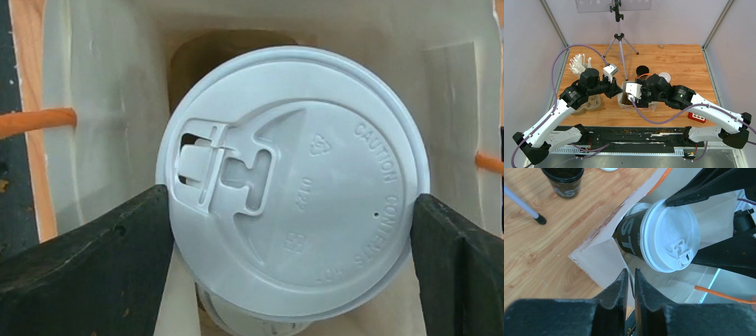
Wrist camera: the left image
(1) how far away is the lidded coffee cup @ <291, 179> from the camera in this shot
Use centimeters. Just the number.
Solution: 14.6
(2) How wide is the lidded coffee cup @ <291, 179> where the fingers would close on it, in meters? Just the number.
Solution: 0.079
